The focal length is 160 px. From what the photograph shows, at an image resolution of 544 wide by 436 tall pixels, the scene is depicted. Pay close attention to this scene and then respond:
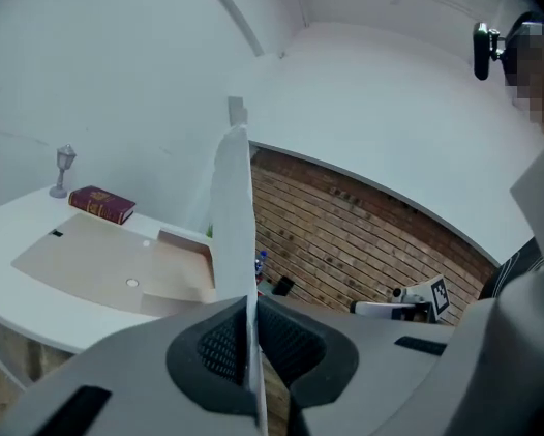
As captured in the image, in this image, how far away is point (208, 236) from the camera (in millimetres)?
622

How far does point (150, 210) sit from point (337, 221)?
1.17 m

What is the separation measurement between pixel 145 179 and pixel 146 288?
77.7 cm

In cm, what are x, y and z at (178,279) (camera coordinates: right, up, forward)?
(-24.1, -16.1, 34.7)

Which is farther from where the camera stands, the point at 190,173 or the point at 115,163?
the point at 190,173

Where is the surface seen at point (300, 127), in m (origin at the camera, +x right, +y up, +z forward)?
(0.194, 0.580, 0.936)

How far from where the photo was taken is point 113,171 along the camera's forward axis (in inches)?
20.73

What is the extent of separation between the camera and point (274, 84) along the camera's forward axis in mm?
1028

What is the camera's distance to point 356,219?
3.006 feet

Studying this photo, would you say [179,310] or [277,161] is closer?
[179,310]

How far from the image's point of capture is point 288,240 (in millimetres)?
1044

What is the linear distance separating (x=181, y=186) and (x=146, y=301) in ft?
3.01

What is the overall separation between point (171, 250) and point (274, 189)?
2.682ft

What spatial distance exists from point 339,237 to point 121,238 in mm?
1052

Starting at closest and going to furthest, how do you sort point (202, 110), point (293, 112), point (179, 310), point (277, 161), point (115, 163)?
point (179, 310), point (115, 163), point (202, 110), point (293, 112), point (277, 161)

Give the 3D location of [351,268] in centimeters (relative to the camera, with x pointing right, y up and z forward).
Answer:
(48.7, -30.5, 89.2)

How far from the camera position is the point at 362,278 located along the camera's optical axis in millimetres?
862

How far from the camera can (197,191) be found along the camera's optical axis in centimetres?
108.3

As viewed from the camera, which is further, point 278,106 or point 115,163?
point 278,106

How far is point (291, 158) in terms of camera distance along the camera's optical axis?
109.8cm

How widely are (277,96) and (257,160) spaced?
0.51 metres

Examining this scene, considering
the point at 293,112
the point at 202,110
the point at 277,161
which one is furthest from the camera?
the point at 277,161

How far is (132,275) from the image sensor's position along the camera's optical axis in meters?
0.26
